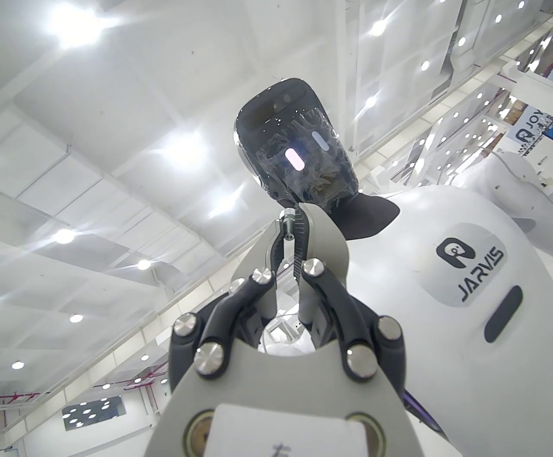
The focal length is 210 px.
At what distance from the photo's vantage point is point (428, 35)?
11.798 feet

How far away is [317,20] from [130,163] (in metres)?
3.474

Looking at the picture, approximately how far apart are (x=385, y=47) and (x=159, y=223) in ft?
17.005

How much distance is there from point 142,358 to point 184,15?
276.73 inches

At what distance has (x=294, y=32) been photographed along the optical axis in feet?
9.305

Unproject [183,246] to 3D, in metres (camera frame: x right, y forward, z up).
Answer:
(-2.255, 4.511, -0.691)

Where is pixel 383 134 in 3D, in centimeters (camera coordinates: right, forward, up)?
(241.5, 504.0, 197.0)

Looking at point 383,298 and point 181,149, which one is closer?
point 383,298

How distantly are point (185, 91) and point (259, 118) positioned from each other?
3.247 metres

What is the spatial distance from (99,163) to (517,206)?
4.223 m

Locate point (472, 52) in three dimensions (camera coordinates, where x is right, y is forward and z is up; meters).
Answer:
(4.083, 4.227, 3.556)

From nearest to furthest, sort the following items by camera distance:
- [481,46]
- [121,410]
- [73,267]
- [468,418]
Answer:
1. [468,418]
2. [73,267]
3. [481,46]
4. [121,410]

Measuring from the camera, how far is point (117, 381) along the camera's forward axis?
5047mm

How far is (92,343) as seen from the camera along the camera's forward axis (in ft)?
15.750

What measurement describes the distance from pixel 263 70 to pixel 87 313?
20.469 feet

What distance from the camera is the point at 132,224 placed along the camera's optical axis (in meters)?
3.705

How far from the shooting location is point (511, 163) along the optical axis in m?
0.317

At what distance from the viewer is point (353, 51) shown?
3.347 m

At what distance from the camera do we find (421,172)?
5733 millimetres

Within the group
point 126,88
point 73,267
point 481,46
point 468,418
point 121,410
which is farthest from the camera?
point 121,410

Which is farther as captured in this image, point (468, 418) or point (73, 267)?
point (73, 267)

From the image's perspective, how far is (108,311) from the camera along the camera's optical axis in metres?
4.511

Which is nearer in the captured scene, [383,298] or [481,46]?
[383,298]
